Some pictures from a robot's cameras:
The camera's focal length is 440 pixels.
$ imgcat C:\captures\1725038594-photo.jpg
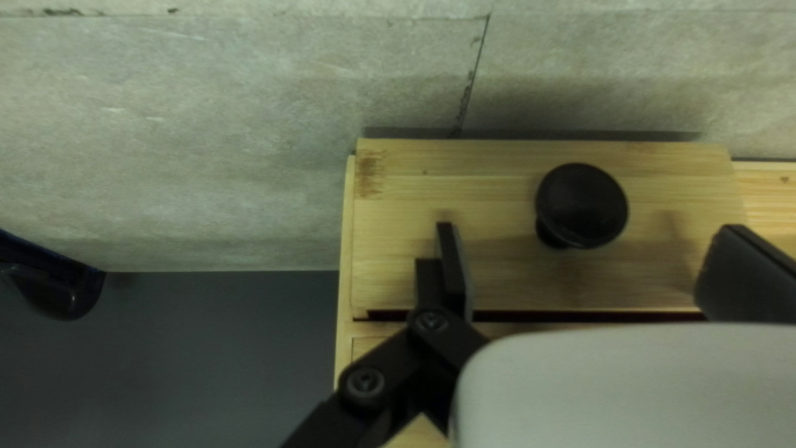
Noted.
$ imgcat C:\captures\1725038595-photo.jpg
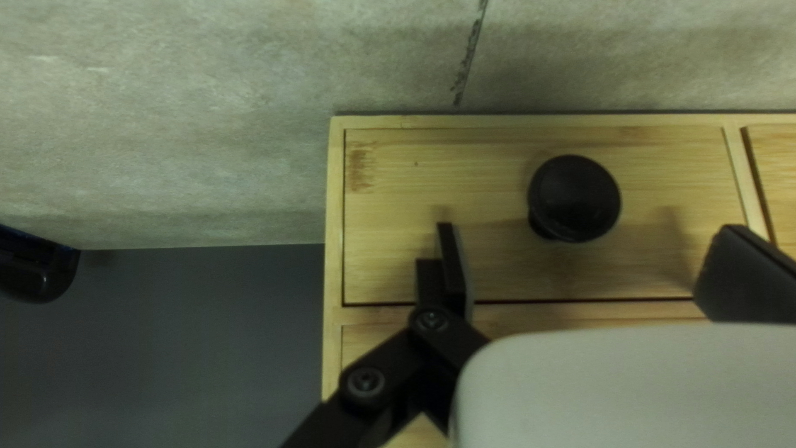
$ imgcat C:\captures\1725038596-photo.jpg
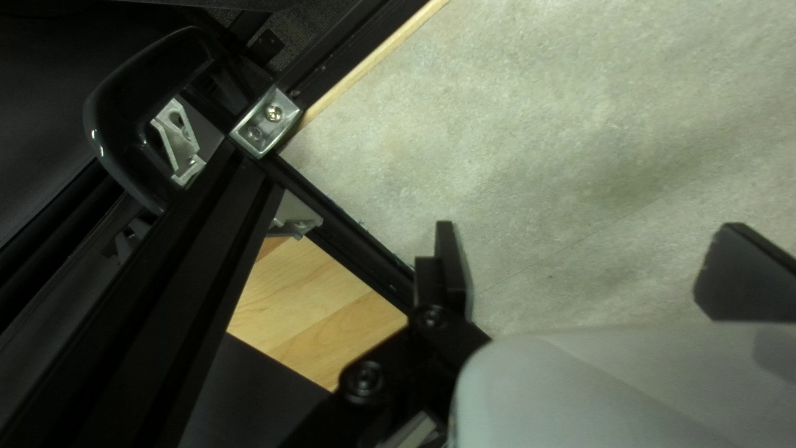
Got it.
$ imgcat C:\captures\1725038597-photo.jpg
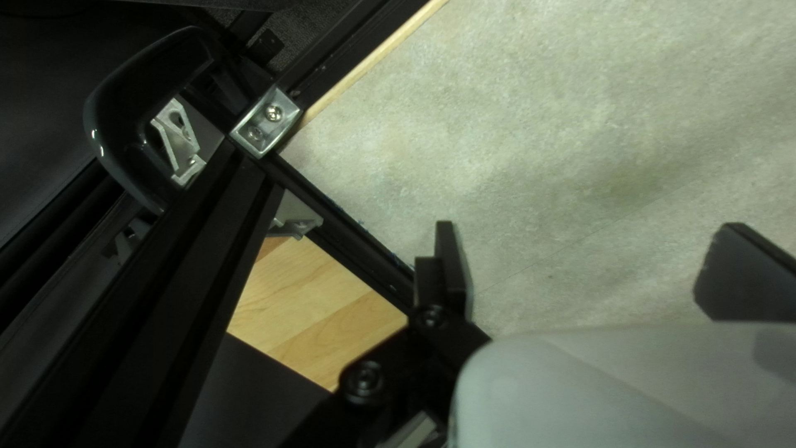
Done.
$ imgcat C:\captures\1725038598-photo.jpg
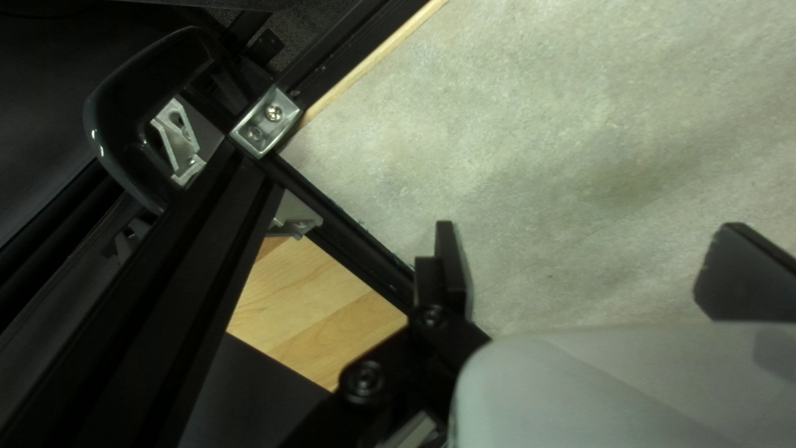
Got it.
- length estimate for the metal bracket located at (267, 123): 34 mm
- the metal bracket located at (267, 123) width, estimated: 20 mm
